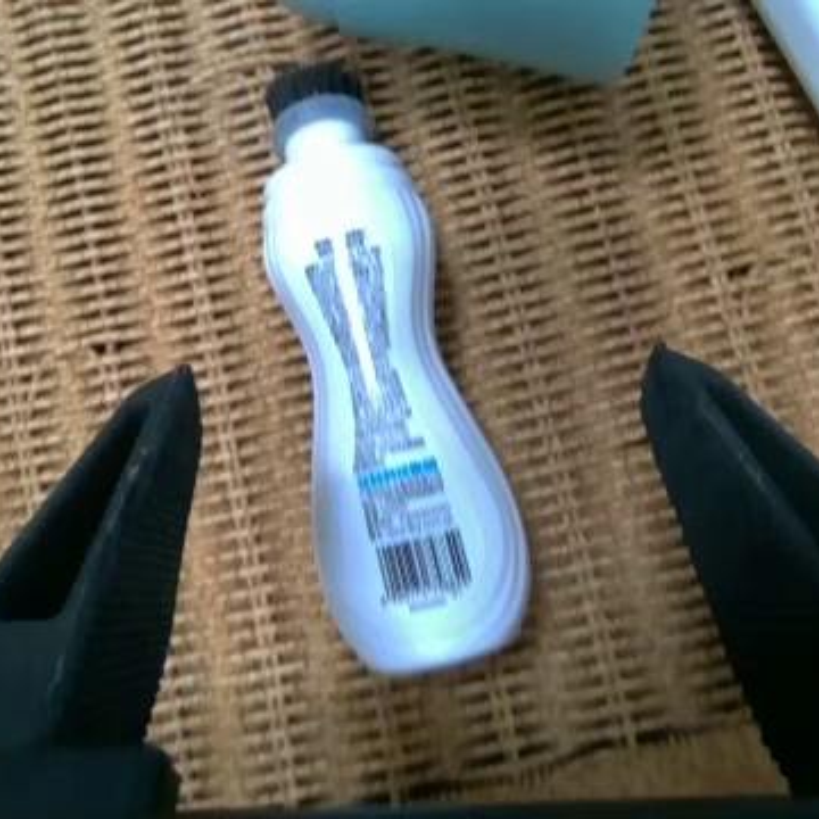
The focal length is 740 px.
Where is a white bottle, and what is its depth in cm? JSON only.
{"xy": [417, 524], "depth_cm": 16.2}
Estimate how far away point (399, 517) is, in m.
0.162
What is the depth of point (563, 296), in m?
0.204
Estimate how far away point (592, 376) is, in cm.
20.1
